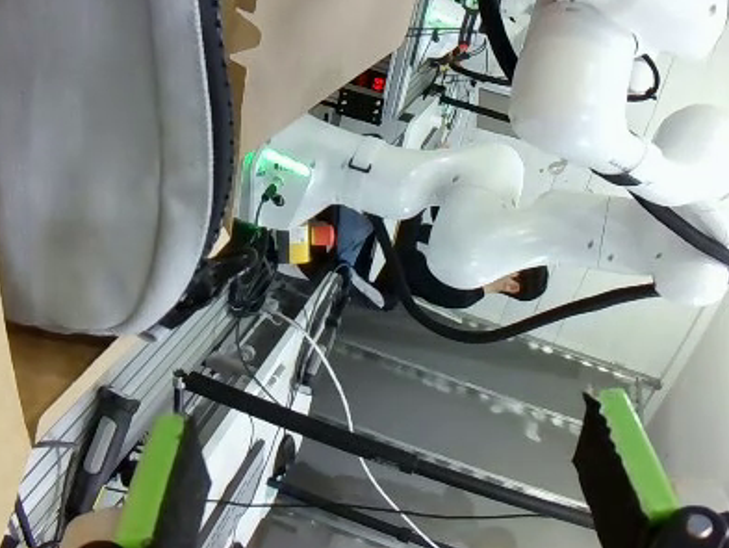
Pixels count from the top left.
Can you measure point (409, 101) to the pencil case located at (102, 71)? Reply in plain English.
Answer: distance from point (409, 101) to the pencil case located at (102, 71) is roughly 2074 millimetres
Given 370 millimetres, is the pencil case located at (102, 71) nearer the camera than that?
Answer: yes
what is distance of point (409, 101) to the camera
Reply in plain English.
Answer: The camera is separated from point (409, 101) by 2210 millimetres.
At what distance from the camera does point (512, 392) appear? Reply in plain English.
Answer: From the look of it, point (512, 392) is 4133 millimetres from the camera.
